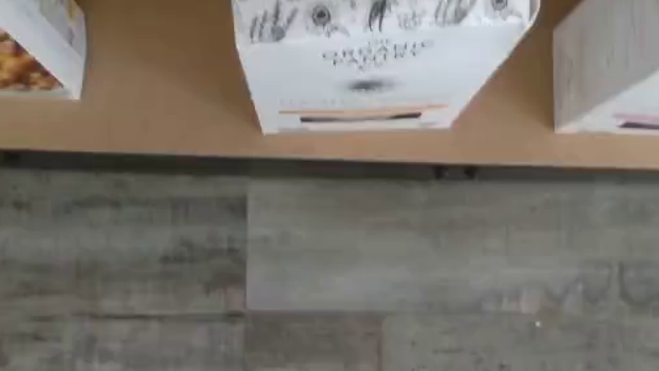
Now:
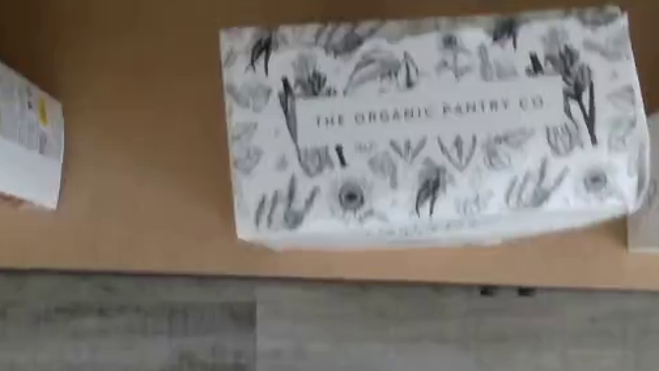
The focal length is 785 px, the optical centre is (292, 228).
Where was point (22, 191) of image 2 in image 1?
[56, 70]
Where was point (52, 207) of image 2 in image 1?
[77, 98]
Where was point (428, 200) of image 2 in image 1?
[377, 17]
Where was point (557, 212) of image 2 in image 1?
[473, 28]
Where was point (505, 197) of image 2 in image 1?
[434, 15]
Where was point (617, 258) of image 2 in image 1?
[547, 138]
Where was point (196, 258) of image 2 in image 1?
[198, 140]
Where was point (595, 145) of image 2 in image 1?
out of view
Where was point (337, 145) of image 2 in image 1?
out of view
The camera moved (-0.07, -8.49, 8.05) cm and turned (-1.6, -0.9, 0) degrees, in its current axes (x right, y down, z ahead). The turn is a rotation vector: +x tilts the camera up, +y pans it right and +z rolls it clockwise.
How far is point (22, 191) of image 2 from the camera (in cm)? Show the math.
In image 1: (56, 70)
Lens distortion: small
Corrected for the turn = (56, 70) rotated by (1.6, 0.9, 0) degrees = (68, 48)
Disparity in y = 48 - 191 = -143 px
Pixels from centre = 48 - 228 = -180 px
Depth = (focal length × move down - pixels from centre × move ahead) / disparity = (785 × (-8.49) - (-180) × 8.05) / (-143) = (-6664.65 - (-1449)) / (-143) = -5215.65 / (-143) = 36.5 cm
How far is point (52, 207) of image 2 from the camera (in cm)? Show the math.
In image 1: (77, 98)
Lens distortion: small
Corrected for the turn = (77, 98) rotated by (1.6, 0.9, 0) degrees = (89, 76)
Disparity in y = 76 - 207 = -131 px
Pixels from centre = 76 - 228 = -152 px
Depth = (focal length × move down - pixels from centre × move ahead) / disparity = (785 × (-8.49) - (-152) × 8.05) / (-131) = (-6664.65 - (-1223.6)) / (-131) = -5441.05 / (-131) = 41.5 cm
